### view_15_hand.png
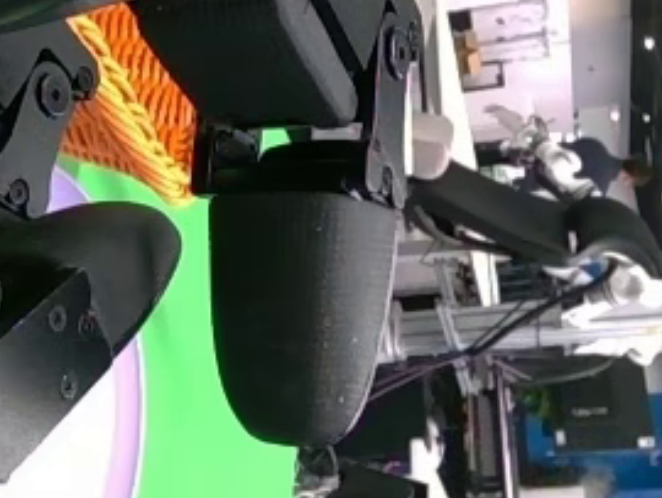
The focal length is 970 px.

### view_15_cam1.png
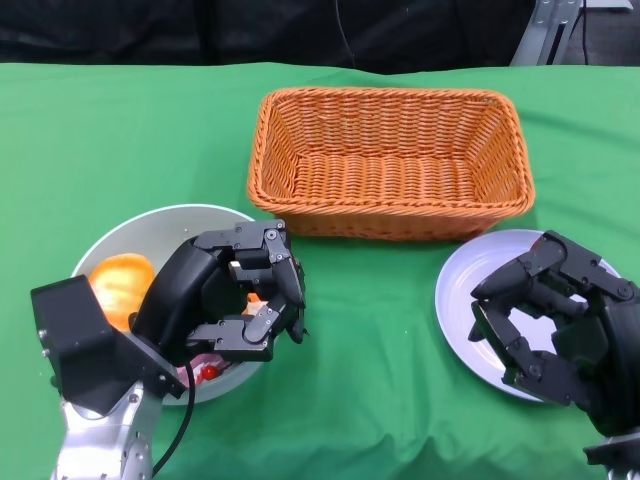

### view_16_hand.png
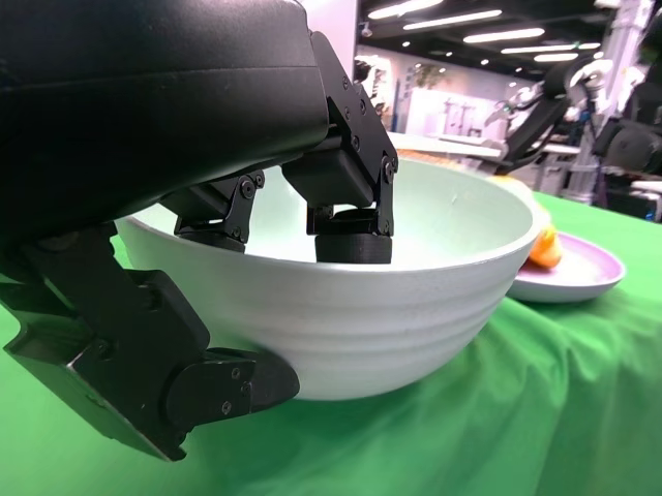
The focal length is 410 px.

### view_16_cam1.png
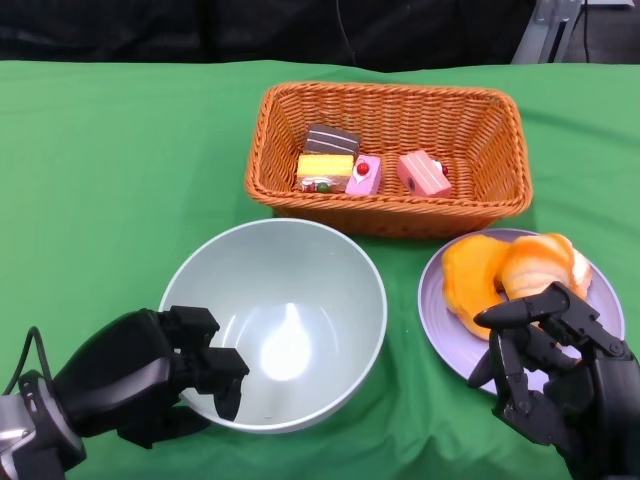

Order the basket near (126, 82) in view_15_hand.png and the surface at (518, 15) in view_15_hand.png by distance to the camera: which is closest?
The basket near (126, 82) in view_15_hand.png is the nearer one.

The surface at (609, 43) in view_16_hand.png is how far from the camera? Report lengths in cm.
223.3 cm or so.

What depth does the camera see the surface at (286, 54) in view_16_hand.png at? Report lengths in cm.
That's 7.1 cm.

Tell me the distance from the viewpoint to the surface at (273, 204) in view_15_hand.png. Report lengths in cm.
12.8 cm.

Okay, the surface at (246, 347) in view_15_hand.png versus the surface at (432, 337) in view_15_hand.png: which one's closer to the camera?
That's the surface at (246, 347) in view_15_hand.png.

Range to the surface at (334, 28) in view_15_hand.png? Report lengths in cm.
Close to 12.3 cm.

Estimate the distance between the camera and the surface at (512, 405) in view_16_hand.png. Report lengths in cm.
Approximately 21.9 cm.

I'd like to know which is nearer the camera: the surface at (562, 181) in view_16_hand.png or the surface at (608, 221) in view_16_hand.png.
The closer one is the surface at (608, 221) in view_16_hand.png.

